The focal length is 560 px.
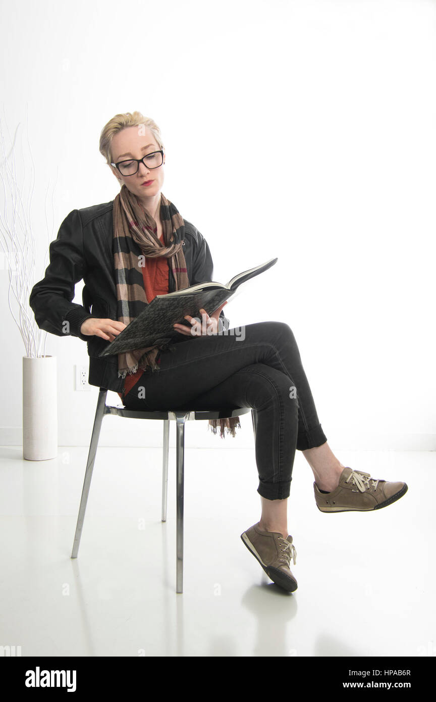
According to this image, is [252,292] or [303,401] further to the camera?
[252,292]

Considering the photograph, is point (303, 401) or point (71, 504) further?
point (71, 504)

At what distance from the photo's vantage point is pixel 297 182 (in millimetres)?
2730

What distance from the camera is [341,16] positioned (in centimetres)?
268

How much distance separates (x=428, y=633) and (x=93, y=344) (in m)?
0.97

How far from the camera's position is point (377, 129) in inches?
107

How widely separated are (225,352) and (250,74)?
1935 mm

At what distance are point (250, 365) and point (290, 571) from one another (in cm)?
48

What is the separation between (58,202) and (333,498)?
2.07m

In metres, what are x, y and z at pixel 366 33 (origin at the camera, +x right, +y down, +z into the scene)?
(0.71, -1.52, 2.68)

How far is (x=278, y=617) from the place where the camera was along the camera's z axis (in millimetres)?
1174

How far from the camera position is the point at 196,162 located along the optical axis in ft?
8.95

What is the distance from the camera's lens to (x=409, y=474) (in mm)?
2385

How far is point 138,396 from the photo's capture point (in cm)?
133

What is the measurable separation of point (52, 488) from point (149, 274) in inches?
41.7

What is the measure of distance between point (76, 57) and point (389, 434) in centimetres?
239

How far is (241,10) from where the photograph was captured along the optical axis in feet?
8.80

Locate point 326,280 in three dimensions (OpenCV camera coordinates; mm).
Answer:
(537, -350, 2770)

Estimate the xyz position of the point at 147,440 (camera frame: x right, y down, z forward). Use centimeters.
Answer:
(-35, 44, 280)

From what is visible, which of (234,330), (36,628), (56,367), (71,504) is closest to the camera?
(36,628)

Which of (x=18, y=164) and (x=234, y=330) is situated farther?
(x=18, y=164)

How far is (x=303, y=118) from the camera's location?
8.91 feet

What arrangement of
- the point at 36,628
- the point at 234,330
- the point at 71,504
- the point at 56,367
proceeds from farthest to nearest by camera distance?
the point at 56,367 → the point at 71,504 → the point at 234,330 → the point at 36,628
